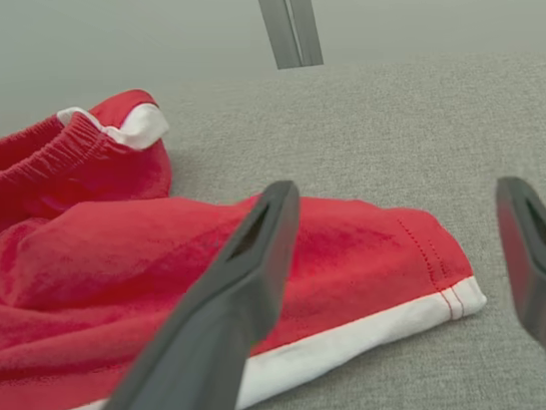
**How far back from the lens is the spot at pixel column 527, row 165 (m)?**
0.256 metres

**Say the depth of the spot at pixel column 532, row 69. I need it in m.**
0.347 metres

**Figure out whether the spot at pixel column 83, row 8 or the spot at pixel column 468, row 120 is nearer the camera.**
The spot at pixel column 468, row 120

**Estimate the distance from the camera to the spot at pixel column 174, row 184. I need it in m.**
0.326 metres

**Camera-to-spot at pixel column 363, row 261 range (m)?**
0.201 metres

